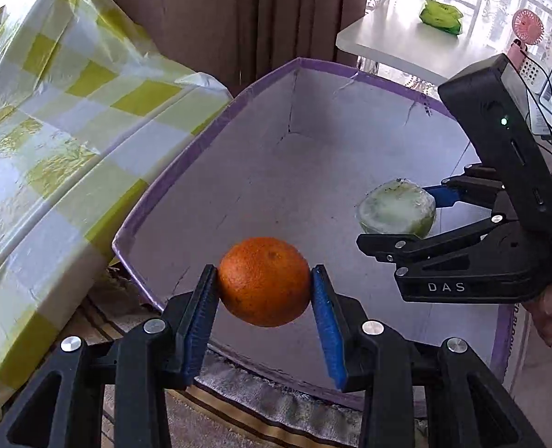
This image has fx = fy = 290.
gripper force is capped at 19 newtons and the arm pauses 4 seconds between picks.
<question>If I drew a straight line from the green bag @ (442, 15) to the purple-edged cardboard box @ (191, 156), how long would it be, in cm?</question>
<answer>Close to 82.4 cm.</answer>
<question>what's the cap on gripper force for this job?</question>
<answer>the gripper force is capped at 19 newtons.</answer>
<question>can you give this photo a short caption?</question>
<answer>two robot grippers work over an open container, with a round orange item held in front.</answer>
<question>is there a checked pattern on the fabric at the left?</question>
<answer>yes, the fabric on the left has a checked pattern.</answer>
<question>Say how far the white shelf @ (404, 35) is from the wrapped fruit @ (397, 207). Answer in cm.</question>
<answer>That's roughly 47.5 cm.</answer>
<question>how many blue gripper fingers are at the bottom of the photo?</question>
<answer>two blue fingers</answer>
